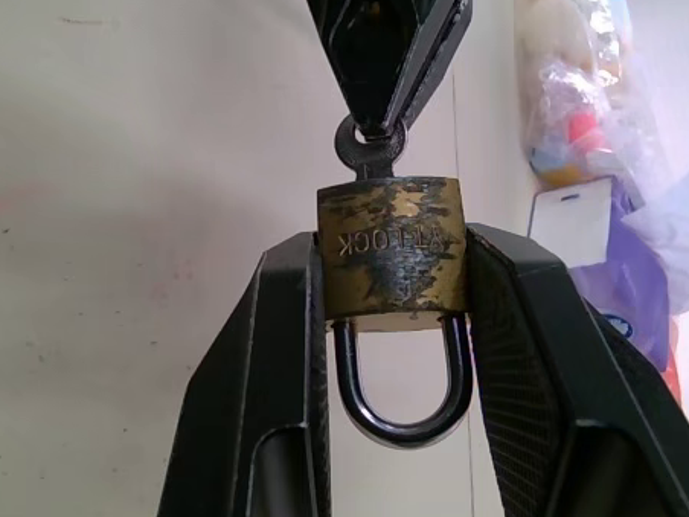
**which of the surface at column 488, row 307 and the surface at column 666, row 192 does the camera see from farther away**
The surface at column 666, row 192.

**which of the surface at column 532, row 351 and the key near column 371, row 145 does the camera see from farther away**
The key near column 371, row 145.

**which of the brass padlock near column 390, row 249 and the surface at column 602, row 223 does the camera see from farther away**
The surface at column 602, row 223.

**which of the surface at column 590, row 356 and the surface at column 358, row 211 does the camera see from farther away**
The surface at column 358, row 211.

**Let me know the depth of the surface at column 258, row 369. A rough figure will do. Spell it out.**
Seven centimetres.

